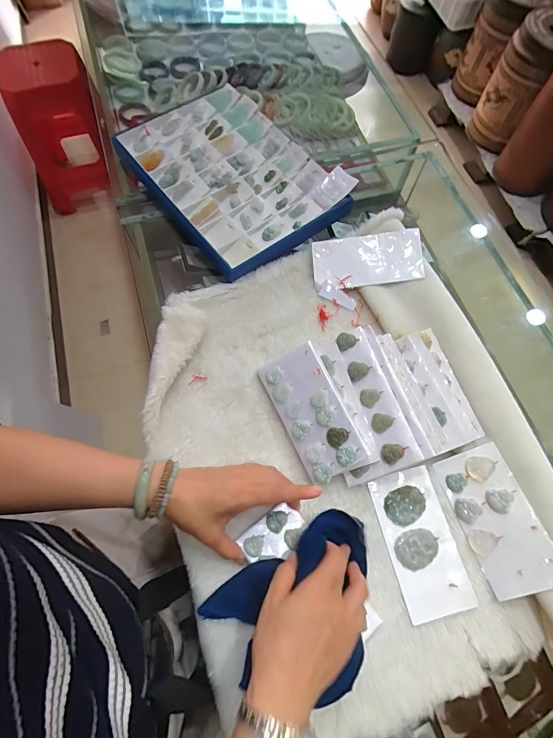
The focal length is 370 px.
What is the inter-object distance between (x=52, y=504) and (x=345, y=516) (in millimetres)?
302

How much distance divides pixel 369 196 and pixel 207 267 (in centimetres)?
38.1

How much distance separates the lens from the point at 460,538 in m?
0.43

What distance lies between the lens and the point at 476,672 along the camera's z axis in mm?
379

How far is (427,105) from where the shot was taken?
6.128 ft

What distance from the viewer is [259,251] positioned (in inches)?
20.99

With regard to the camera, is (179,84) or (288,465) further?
(179,84)

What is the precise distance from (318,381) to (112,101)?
719mm

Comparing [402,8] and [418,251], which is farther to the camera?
[402,8]

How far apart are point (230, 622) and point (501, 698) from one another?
0.34 meters

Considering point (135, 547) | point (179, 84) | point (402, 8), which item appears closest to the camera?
point (135, 547)

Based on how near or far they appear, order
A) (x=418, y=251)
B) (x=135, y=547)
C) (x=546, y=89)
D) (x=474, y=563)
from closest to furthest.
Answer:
(x=474, y=563)
(x=135, y=547)
(x=418, y=251)
(x=546, y=89)

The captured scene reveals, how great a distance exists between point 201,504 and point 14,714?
0.687 ft

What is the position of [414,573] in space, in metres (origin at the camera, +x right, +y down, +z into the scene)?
(0.153, 0.227, 0.411)

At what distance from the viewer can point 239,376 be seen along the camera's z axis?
491mm

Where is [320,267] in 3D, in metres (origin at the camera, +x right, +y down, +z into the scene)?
(0.064, -0.148, 0.539)

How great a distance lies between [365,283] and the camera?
1.738 feet

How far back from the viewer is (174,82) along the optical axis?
0.72 m

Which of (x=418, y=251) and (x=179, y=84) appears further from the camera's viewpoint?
(x=179, y=84)

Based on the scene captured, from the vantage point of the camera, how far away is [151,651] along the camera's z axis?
310 mm

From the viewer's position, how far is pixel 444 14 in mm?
1761

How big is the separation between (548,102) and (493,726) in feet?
6.14

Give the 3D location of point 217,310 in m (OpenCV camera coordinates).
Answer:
(-0.082, -0.082, 0.517)
